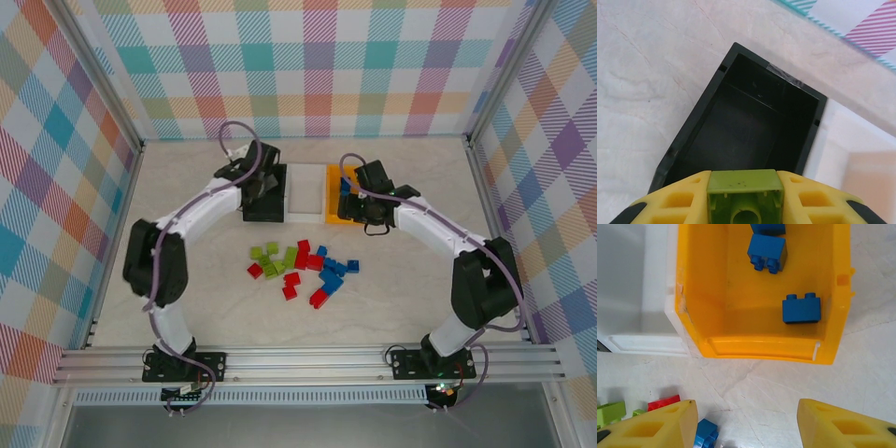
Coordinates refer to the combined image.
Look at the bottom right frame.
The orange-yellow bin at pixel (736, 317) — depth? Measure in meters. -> 0.211m
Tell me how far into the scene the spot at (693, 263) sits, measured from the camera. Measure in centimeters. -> 15.2cm
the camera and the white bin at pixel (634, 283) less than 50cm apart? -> yes
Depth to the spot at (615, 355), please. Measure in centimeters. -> 26.4cm
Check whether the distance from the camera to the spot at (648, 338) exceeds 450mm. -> no
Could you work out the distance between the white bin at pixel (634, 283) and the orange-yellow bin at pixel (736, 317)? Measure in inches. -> 5.6in
